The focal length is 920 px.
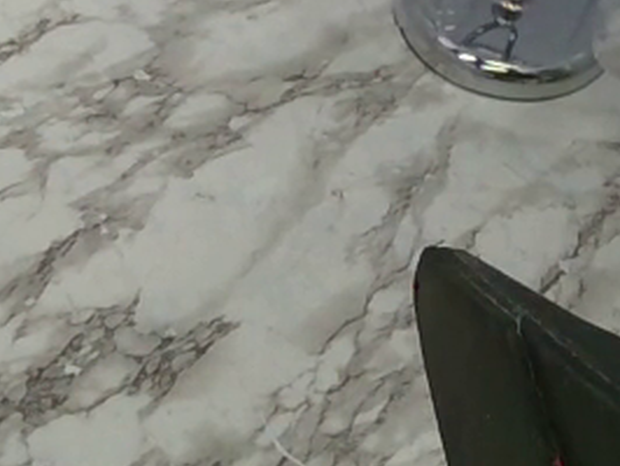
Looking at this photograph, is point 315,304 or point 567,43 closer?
point 315,304

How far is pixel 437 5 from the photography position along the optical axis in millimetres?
613

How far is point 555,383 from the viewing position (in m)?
0.10

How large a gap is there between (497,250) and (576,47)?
159 mm

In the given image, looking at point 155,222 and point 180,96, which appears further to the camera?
point 180,96

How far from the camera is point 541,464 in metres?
0.10

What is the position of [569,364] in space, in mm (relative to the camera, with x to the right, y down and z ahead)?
(26, 13, 99)

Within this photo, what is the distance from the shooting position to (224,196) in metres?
0.54

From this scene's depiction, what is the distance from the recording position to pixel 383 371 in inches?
19.44

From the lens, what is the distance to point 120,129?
0.56 metres

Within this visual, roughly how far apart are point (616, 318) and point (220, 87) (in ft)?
0.88

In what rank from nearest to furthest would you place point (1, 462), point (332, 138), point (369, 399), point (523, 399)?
point (523, 399) < point (1, 462) < point (369, 399) < point (332, 138)

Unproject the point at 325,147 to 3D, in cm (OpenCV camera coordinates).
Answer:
(0.8, -5.3, 56.6)

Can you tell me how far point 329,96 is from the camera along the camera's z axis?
23.14 inches

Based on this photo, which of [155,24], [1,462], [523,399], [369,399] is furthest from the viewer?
[155,24]

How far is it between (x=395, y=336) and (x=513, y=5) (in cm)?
24.8

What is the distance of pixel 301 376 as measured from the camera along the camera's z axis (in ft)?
1.60

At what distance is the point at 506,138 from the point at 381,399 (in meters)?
0.19

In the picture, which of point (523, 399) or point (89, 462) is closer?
point (523, 399)

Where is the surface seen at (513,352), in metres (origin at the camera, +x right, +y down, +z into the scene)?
(0.023, 0.014, 0.111)

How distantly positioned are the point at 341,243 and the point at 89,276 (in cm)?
14.4

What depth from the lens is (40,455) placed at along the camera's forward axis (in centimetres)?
45.1

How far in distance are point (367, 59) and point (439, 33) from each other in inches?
1.94
